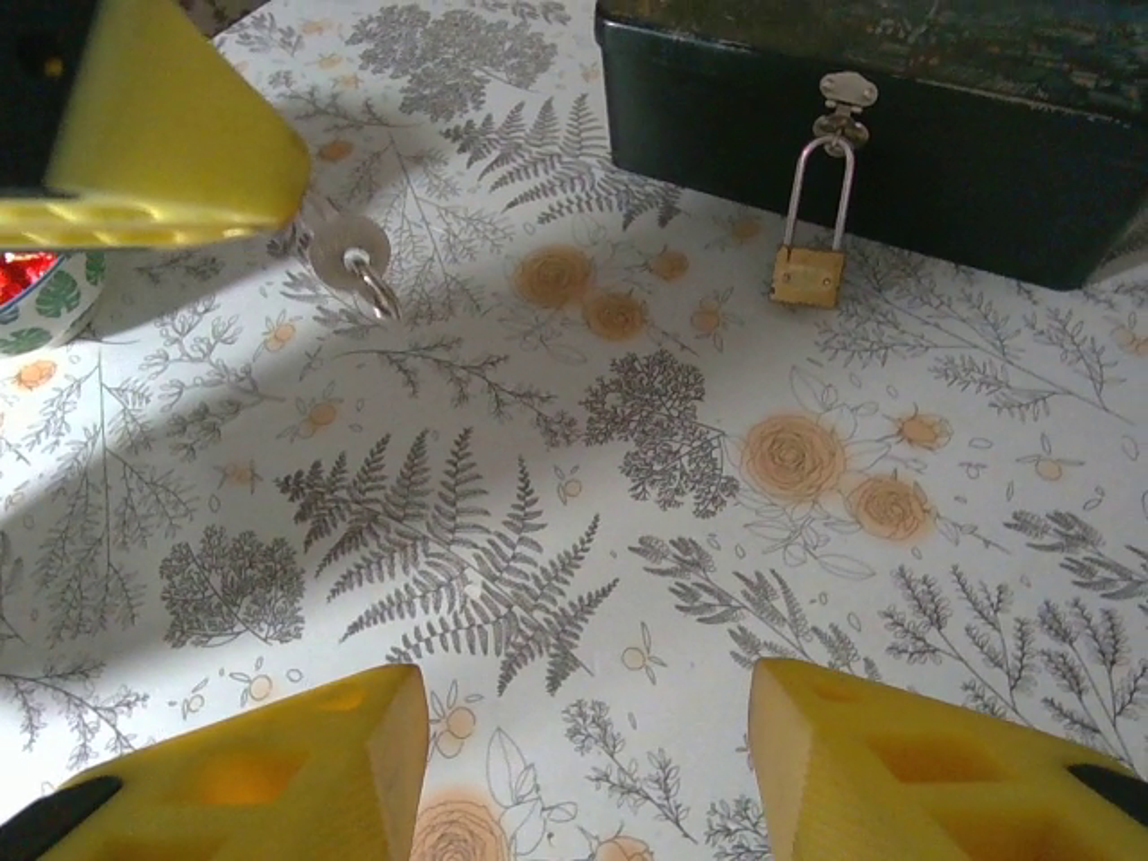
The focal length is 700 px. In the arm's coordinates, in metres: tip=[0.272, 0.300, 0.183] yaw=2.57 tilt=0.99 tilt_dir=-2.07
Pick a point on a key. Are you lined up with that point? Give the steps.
Key: pixel (348, 250)
Going straight down, the gripper lands at: (642, 790)
Gap right in the image ≈ -0.043 m
Gap up in the image ≈ 0.081 m
Image right, in the arm's axes = (cos(yaw), sin(yaw)) = (cos(2.57), sin(2.57)) = (-0.841, 0.541)
Image up, in the arm's axes = (-sin(yaw), cos(yaw)) = (-0.541, -0.841)
Move = gap right × image right + gap up × image up = -0.043 × (-0.841, 0.541) + 0.081 × (-0.541, -0.841) = (-0.008, -0.091) m
New position = tip + move = (0.272, 0.300) + (-0.008, -0.091) = (0.264, 0.209) m
Length of the move = √((-0.008)² + (-0.091)²) = 0.091 m
Lined up (within 0.02 m)? 0.091 ≥ 0.02, so no
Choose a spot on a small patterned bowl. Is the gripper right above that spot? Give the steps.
Small patterned bowl: pixel (54, 309)
Going straight down, the gripper lands at: (642, 790)
Gap right in the image ≈ -0.266 m
Gap up in the image ≈ 0.207 m
Image right, in the arm's axes = (cos(yaw), sin(yaw)) = (cos(2.57), sin(2.57)) = (-0.841, 0.541)
Image up, in the arm's axes = (-sin(yaw), cos(yaw)) = (-0.541, -0.841)
Move = gap right × image right + gap up × image up = -0.266 × (-0.841, 0.541) + 0.207 × (-0.541, -0.841) = (0.112, -0.318) m
New position = tip + move = (0.272, 0.300) + (0.112, -0.318) = (0.384, -0.018) m
Length of the move = √(0.112² + (-0.318)²) = 0.337 m
Lined up (within 0.02 m)? 0.337 ≥ 0.02, so no
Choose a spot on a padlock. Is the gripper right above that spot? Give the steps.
Padlock: pixel (808, 273)
Going straight down, the gripper lands at: (642, 790)
Gap right in the image ≈ 0.087 m
Gap up in the image ≈ 0.201 m
Image right, in the arm's axes = (cos(yaw), sin(yaw)) = (cos(2.57), sin(2.57)) = (-0.841, 0.541)
Image up, in the arm's axes = (-sin(yaw), cos(yaw)) = (-0.541, -0.841)
Move = gap right × image right + gap up × image up = 0.087 × (-0.841, 0.541) + 0.201 × (-0.541, -0.841) = (-0.182, -0.122) m
New position = tip + move = (0.272, 0.300) + (-0.182, -0.122) = (0.090, 0.178) m
Length of the move = √((-0.182)² + (-0.122)²) = 0.219 m
Lined up (within 0.02 m)? 0.219 ≥ 0.02, so no
